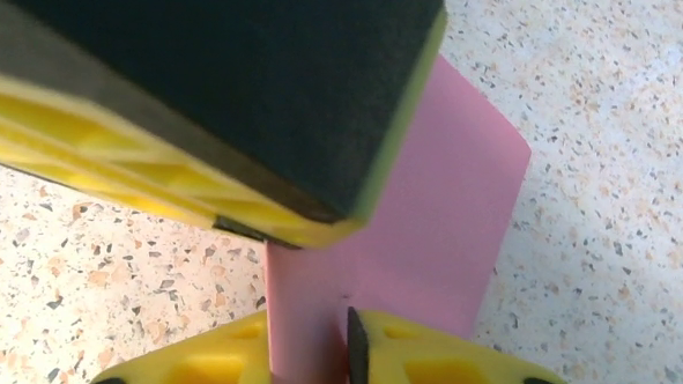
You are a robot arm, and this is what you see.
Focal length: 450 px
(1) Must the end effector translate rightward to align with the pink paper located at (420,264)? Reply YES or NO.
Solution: YES
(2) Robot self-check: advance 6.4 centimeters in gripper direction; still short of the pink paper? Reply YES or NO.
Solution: NO
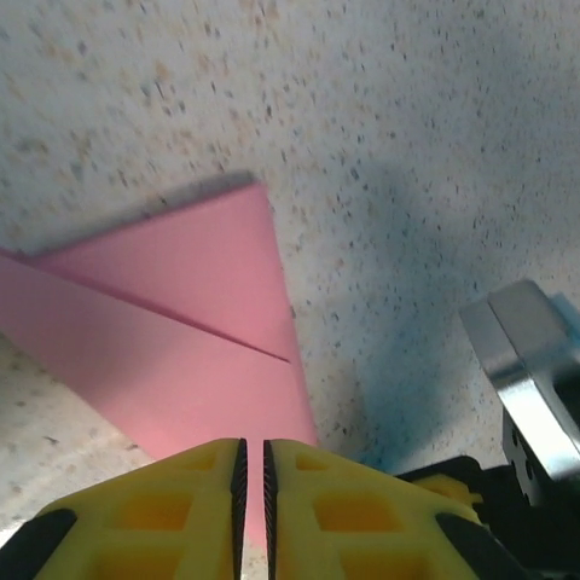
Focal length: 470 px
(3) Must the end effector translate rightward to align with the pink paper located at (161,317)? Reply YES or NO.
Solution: NO
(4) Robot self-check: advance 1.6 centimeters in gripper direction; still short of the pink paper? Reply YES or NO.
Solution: YES
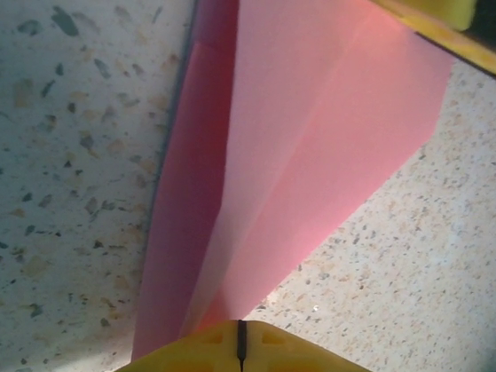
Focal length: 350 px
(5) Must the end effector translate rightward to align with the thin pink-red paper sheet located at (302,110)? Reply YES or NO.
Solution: YES
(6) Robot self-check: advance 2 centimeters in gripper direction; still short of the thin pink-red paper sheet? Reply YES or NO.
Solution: YES
